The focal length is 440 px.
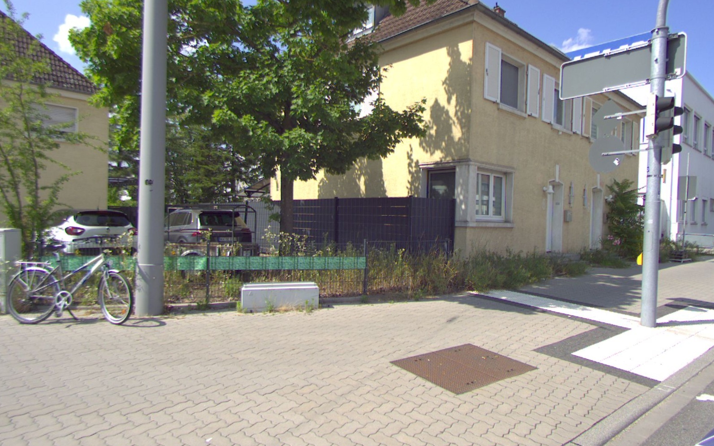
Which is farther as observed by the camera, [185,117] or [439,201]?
[439,201]

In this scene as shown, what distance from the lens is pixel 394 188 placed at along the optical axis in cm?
1227

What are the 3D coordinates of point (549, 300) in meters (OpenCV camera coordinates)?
(3.35, 1.30, 7.78)

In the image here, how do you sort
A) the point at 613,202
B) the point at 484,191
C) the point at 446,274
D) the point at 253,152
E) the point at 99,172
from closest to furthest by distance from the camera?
the point at 446,274 < the point at 253,152 < the point at 484,191 < the point at 613,202 < the point at 99,172

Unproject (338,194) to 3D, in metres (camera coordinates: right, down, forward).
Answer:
(-0.59, -0.87, 14.02)

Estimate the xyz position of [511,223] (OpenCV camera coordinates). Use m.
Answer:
(4.06, 0.03, 11.74)

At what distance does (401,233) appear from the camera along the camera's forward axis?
9917 millimetres

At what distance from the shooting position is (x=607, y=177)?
1649 centimetres

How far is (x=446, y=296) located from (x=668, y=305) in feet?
12.8

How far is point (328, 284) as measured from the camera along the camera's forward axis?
24.7ft

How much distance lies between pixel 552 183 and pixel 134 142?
44.5 meters

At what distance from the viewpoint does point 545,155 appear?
42.8ft

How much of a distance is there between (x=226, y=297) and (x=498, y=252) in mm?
7093

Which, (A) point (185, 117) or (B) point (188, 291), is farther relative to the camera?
(A) point (185, 117)

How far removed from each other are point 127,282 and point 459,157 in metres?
7.77

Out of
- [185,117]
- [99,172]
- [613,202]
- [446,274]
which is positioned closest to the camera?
[446,274]

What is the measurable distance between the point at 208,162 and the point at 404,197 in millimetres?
29092

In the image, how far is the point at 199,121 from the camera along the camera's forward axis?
8976 mm

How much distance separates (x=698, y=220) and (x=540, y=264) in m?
25.8

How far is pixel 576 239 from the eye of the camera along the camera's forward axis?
48.5 ft

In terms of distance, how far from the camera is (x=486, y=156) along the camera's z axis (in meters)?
10.9

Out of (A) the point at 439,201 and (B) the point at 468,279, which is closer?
(B) the point at 468,279

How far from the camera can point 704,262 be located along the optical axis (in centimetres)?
1604
